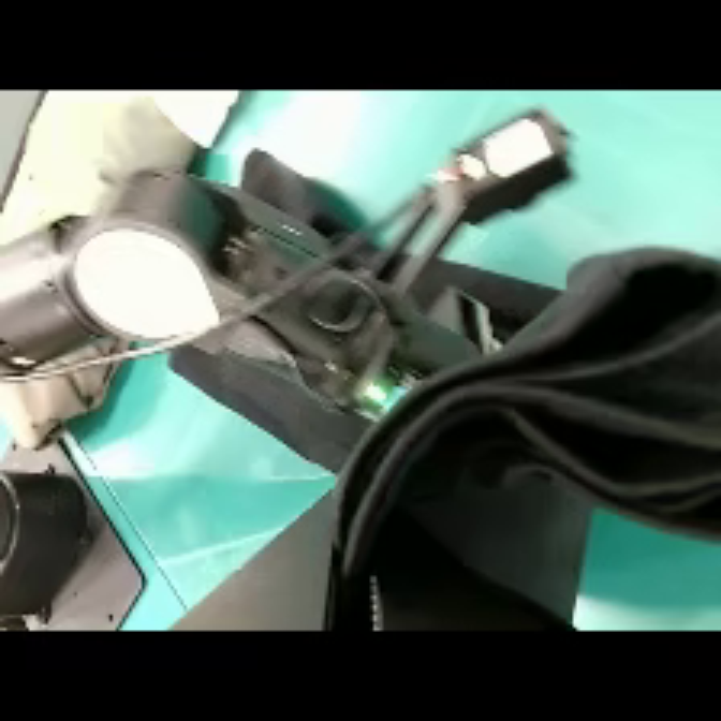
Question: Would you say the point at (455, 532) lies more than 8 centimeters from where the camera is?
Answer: yep

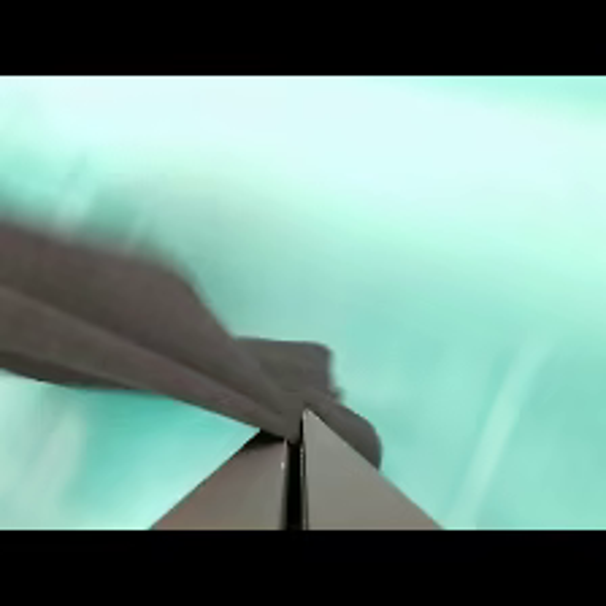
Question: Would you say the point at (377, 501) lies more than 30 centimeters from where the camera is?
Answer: nope

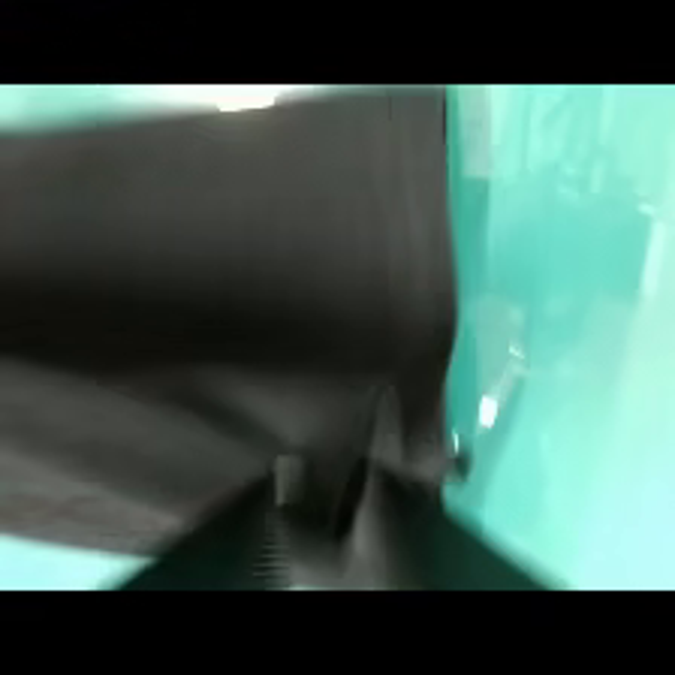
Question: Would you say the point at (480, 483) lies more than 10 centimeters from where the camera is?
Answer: yep

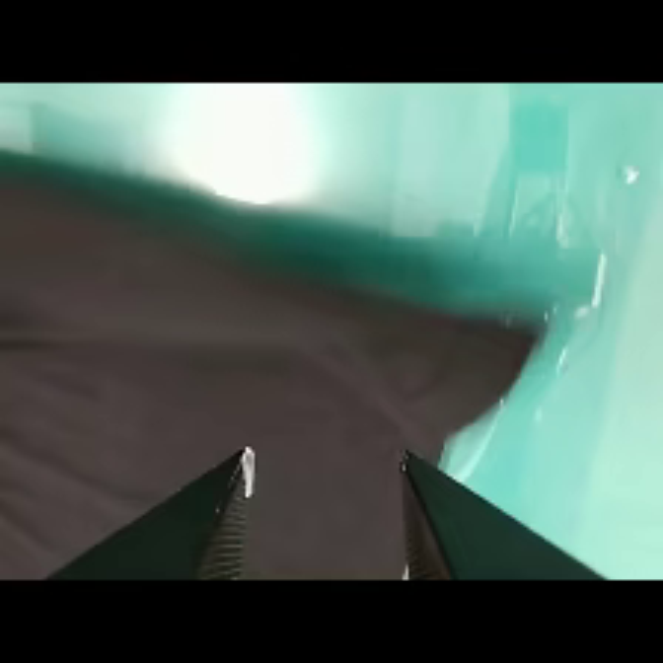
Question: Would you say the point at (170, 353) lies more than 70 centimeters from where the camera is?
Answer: nope

